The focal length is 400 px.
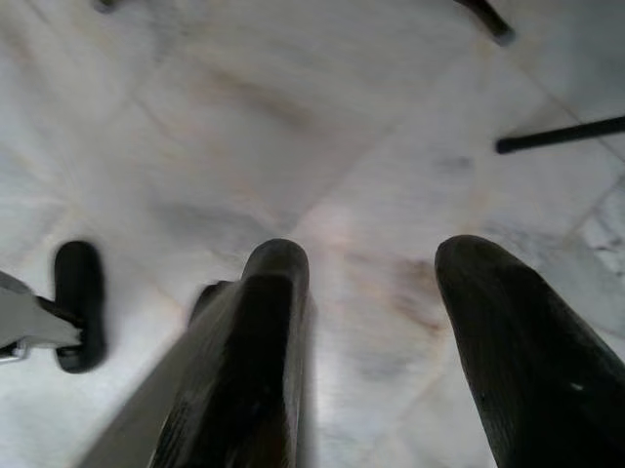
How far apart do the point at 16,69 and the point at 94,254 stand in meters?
0.30

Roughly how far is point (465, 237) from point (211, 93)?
570mm

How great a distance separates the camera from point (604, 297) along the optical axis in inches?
24.94

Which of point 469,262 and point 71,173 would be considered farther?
point 71,173

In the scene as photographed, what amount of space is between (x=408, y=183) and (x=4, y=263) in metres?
0.62

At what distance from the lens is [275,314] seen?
66mm

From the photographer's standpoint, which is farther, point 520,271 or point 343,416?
point 343,416

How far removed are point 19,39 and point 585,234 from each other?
36.53 inches

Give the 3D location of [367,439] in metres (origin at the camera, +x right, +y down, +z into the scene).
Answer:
(0.086, 0.330, 0.620)

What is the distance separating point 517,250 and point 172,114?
0.58 metres

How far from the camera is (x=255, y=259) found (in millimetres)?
91

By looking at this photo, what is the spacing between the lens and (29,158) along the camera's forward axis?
589mm

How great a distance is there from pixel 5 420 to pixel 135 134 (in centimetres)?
46.7

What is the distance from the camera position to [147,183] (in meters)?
0.59

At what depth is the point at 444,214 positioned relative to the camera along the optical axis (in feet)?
2.05

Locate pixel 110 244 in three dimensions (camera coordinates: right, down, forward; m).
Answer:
(-0.304, 0.021, 0.591)

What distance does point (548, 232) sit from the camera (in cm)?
63.1

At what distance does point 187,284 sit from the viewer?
1.951 ft

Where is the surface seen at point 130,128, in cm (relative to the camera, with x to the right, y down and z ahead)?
(-27.5, -15.4, 59.1)

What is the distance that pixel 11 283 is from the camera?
16.80 inches
